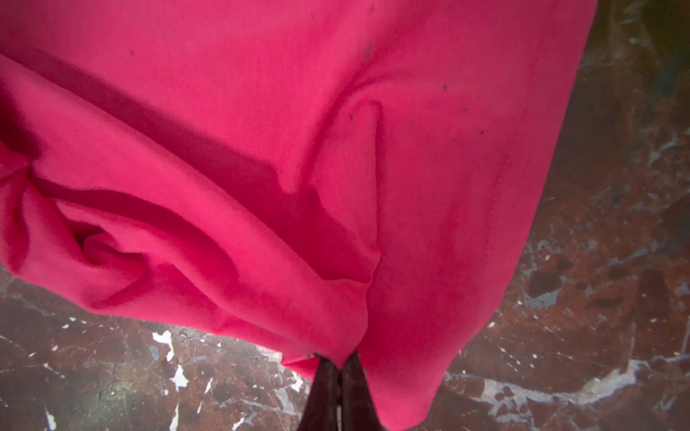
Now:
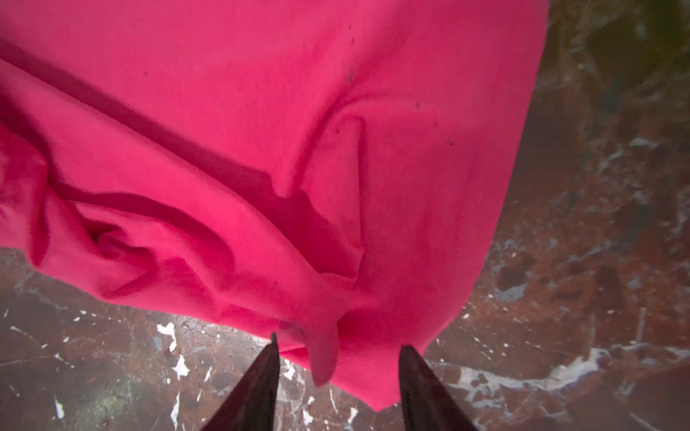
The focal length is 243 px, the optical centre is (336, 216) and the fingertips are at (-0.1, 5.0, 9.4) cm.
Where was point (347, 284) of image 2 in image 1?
[361, 290]
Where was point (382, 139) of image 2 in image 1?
[402, 127]
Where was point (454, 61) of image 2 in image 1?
[489, 32]
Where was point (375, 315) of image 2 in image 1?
[393, 327]
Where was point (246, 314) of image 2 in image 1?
[249, 327]
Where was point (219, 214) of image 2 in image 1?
[215, 219]
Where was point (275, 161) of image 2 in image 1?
[280, 152]
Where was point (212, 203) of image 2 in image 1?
[207, 206]
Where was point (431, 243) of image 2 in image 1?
[456, 245]
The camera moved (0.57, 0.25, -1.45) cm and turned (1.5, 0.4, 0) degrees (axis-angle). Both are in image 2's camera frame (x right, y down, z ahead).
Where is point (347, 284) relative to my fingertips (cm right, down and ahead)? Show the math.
Match in image 1: (361, 290)
Lens distortion: small
With the camera's turn undone = (361, 290) rotated by (-1.5, -0.4, 0) degrees = (359, 297)
Shift in y = 297 - 284 = 13 px
Pixels from centre = 297 - 216 = 81 px
Depth = (focal length × move down - pixels from centre × move ahead) / shift = (243 × 0.25 - 81 × (-1.45)) / 13 = (60.75 - (-117.45)) / 13 = 178.2 / 13 = 13.7 cm
Right of the camera ≈ 0.6 cm
Down from the camera ≈ 3.6 cm
From the fingertips = (right, down, depth) - fingertips = (0.6, 3.6, 13.7) - (-0.1, 5.0, 9.4) = (0.7, -1.4, 4.3) cm
Would closing now pinch that exact spot? no
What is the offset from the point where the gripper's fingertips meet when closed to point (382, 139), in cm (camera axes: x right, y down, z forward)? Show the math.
Match in image 1: (402, 127)
Lens distortion: small
With the camera's turn undone = (402, 127) rotated by (-1.5, -0.4, 0) degrees = (400, 134)
Shift in x = 400 - 382 = 18 px
Pixels from centre = 400 - 336 = 64 px
Depth = (focal length × move right - pixels from centre × move ahead) / shift = (243 × 0.57 - 64 × (-1.45)) / 18 = (138.51 - (-92.8)) / 18 = 231.31 / 18 = 12.9 cm
Right of the camera ≈ 2.4 cm
Down from the camera ≈ -3.8 cm
From the fingertips = (right, down, depth) - fingertips = (2.4, -3.8, 12.9) - (-0.1, 5.0, 9.4) = (2.5, -8.8, 3.5) cm
Would closing now pinch that exact spot? no
